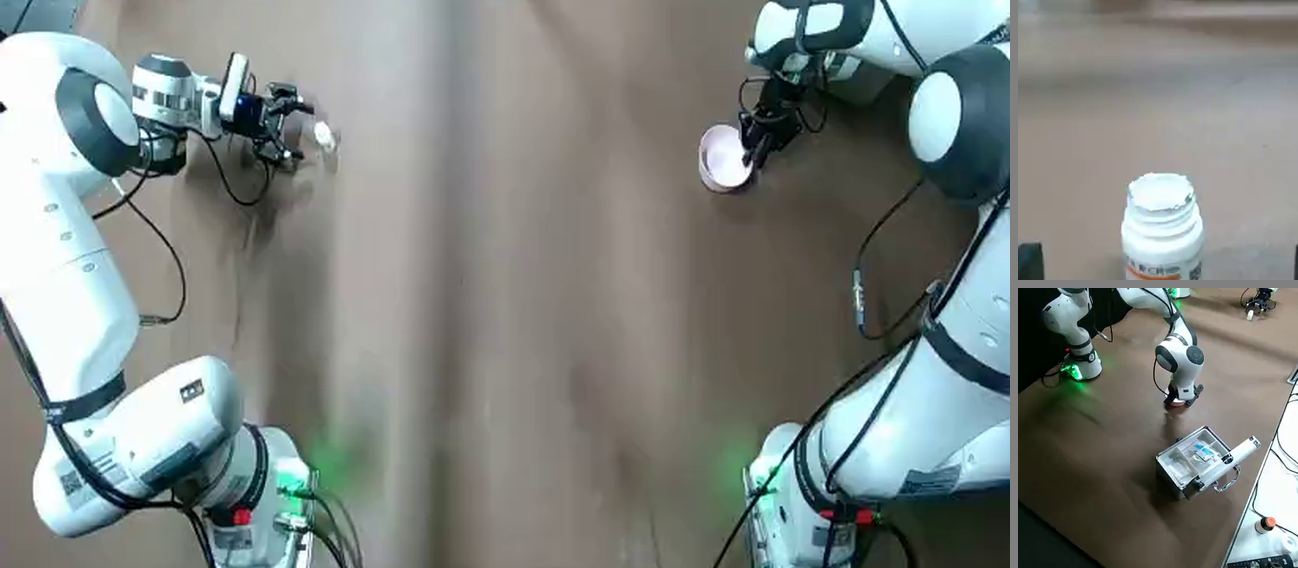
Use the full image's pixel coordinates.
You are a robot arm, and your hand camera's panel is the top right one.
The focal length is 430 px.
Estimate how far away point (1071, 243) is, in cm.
22.4
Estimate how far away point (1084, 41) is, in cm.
62.9
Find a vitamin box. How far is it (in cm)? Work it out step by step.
Pixel: (1161, 249)
Edges: (1122, 247), (1201, 247)
Apparent span = 1201 − 1122 = 79 px
Actual span ≈ 3.1 cm
Distance from the camera = focal length × actual span / apparent span = 430 × 3.1 / 79 = 16.9 cm
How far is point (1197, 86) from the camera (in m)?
0.442
